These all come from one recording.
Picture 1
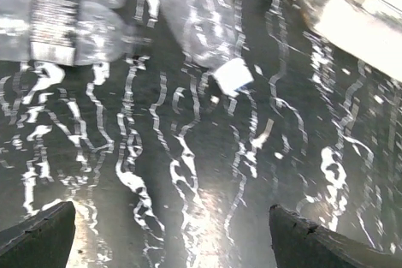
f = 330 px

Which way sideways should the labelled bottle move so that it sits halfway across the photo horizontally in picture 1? Right.
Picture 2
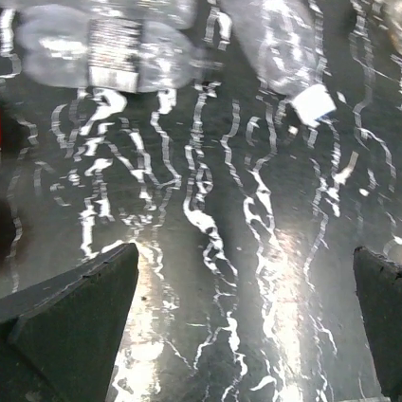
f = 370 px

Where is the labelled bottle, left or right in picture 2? Left.
